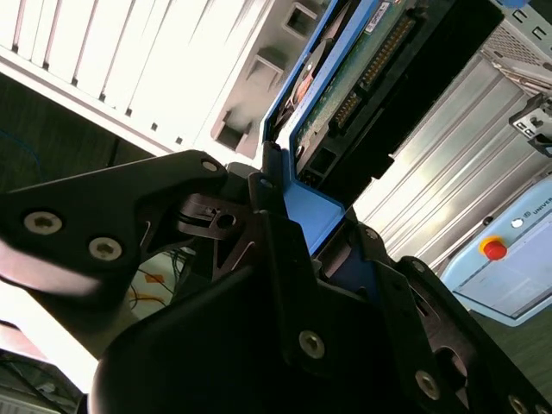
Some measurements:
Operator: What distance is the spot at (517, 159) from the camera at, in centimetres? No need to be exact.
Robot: 49 centimetres
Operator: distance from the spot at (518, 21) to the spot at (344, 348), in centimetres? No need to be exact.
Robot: 30 centimetres
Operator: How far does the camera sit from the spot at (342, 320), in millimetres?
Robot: 85 millimetres
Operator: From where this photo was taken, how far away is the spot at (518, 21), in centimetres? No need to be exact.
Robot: 26 centimetres
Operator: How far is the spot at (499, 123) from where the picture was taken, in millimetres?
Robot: 468 millimetres
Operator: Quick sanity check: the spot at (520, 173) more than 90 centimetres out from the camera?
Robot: No
